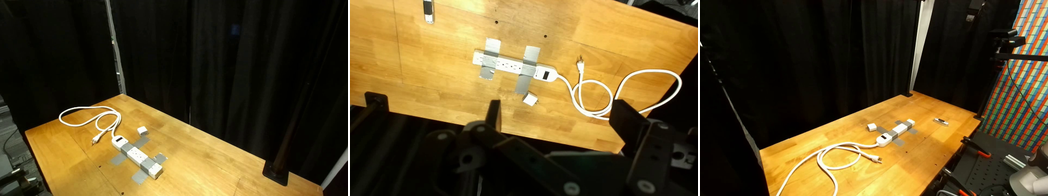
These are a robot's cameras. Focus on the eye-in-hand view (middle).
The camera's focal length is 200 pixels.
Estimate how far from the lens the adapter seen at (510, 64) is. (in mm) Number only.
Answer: 687
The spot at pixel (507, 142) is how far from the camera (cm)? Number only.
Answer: 9.3
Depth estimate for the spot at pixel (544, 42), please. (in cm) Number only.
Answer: 66.4
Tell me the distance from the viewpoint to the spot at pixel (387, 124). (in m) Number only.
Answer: 0.910
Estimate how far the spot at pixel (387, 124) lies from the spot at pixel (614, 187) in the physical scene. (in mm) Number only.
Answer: 1066
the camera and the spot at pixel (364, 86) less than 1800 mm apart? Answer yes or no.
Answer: Yes.
